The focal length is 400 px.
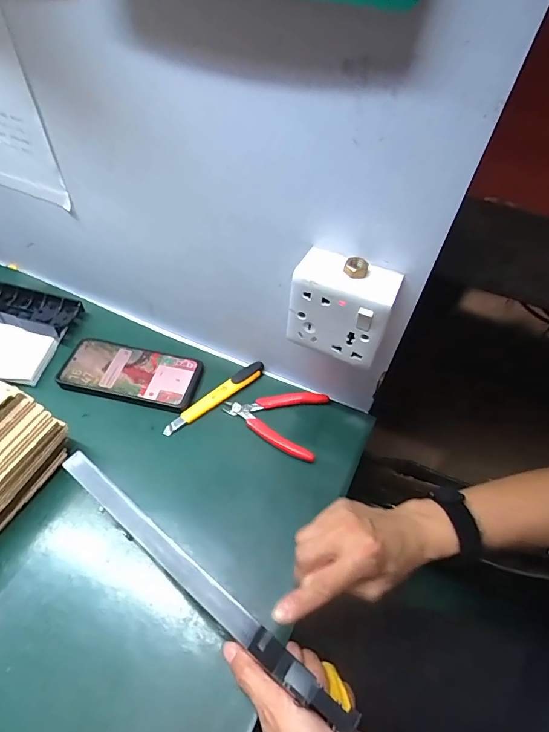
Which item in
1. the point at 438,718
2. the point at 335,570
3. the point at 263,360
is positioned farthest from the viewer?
the point at 263,360

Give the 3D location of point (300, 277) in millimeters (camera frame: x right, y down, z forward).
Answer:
(22, -75, 341)

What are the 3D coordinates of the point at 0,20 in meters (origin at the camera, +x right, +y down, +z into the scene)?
(-0.228, -0.287, 0.336)

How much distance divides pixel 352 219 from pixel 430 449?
716 millimetres

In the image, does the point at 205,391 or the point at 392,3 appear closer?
the point at 392,3

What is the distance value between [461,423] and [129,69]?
0.847 metres

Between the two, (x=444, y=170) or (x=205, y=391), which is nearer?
(x=444, y=170)

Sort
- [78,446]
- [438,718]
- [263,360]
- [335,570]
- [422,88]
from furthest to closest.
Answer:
[263,360] > [78,446] > [438,718] > [335,570] > [422,88]

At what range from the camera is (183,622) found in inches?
14.18

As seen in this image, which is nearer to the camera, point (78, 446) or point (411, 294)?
point (411, 294)

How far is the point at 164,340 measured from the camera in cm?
55.5

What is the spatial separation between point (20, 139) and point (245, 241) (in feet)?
0.881

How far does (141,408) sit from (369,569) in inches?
12.07

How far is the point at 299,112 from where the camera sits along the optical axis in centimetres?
28.4

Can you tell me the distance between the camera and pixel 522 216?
45.6 centimetres

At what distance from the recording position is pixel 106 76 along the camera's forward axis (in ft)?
1.074

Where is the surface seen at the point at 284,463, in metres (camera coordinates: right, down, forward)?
(0.011, 0.110, 0.456)

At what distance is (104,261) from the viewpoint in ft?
1.682

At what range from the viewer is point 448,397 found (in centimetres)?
87.2

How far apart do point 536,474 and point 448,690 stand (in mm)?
213

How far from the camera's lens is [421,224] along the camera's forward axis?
313 millimetres

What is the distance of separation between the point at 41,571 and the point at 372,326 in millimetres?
369

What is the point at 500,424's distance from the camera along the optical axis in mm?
855
